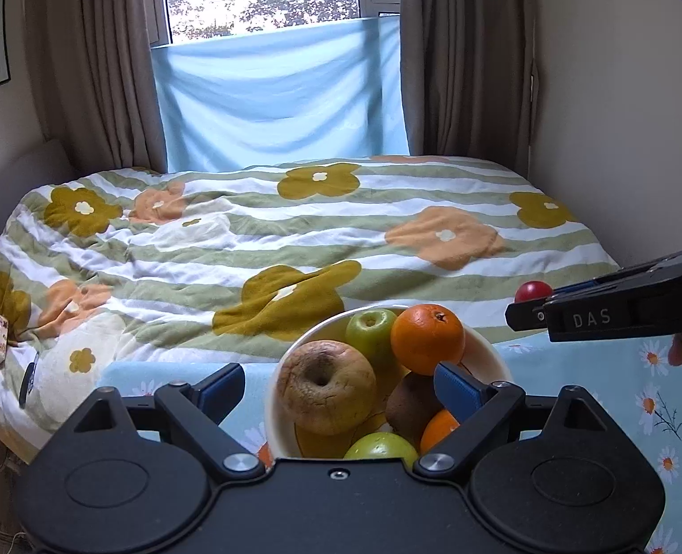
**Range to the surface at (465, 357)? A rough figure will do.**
Roughly 11 inches from the viewpoint.

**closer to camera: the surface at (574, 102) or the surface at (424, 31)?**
That's the surface at (574, 102).

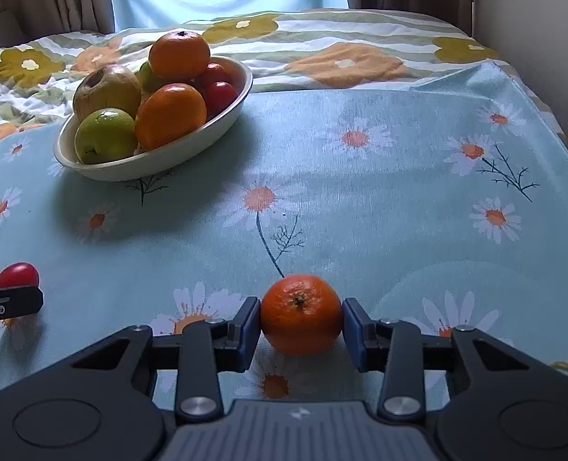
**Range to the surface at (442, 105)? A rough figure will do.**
Roughly 12 inches from the viewpoint.

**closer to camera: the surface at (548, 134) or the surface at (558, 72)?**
That's the surface at (548, 134).

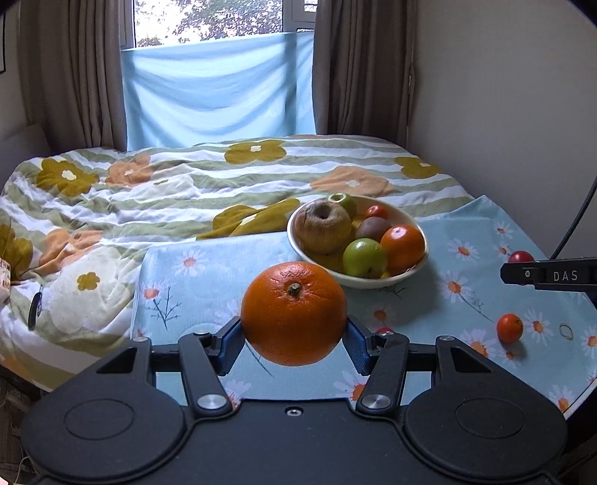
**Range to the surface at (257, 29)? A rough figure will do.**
Roughly 46 inches from the viewpoint.

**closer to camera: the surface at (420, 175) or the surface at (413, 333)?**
That's the surface at (413, 333).

